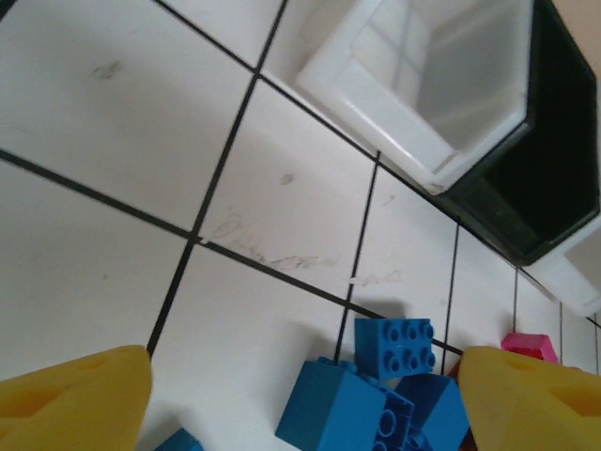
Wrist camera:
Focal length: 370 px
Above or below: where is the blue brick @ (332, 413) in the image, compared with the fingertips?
The blue brick @ (332, 413) appears below the fingertips in the image.
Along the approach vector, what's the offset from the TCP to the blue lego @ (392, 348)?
9 cm.
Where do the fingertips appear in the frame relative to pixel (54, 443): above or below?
The fingertips appear above pixel (54, 443) in the frame.
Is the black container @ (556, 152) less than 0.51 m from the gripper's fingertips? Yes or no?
yes
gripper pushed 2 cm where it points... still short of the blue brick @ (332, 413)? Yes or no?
yes
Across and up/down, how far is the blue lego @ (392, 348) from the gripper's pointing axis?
To center the blue lego @ (392, 348) on the tool axis, the gripper moves 5 cm to the right and 8 cm down.
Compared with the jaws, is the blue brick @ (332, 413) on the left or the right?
Going by the photo, right.
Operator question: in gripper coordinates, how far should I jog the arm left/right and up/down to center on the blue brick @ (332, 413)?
You'd move 1 cm to the right and 7 cm down.
